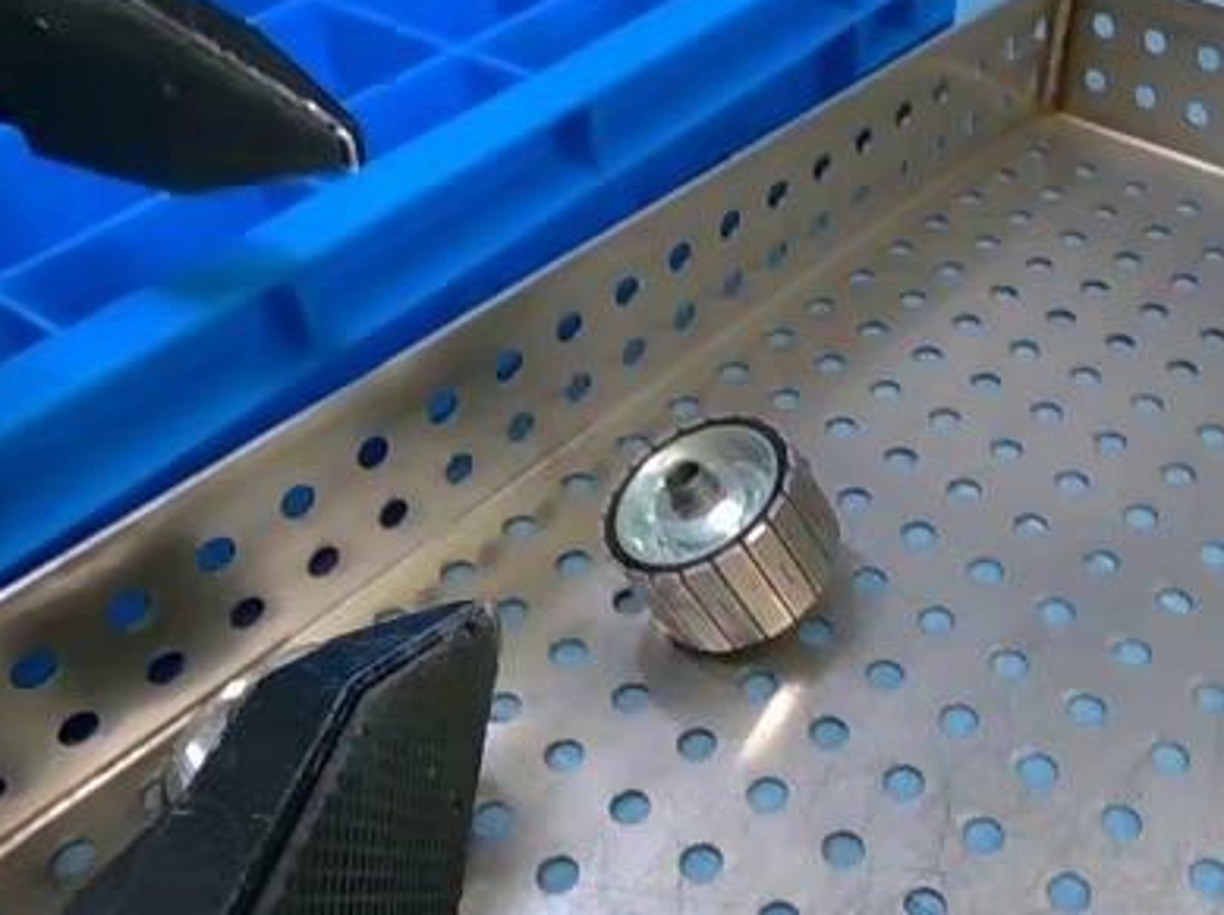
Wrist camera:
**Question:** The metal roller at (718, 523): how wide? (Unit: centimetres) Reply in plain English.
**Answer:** The true width of the metal roller at (718, 523) is 3.3cm.

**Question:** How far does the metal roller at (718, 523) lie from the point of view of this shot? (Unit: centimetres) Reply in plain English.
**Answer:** The metal roller at (718, 523) lies at roughly 20.0cm from the camera.

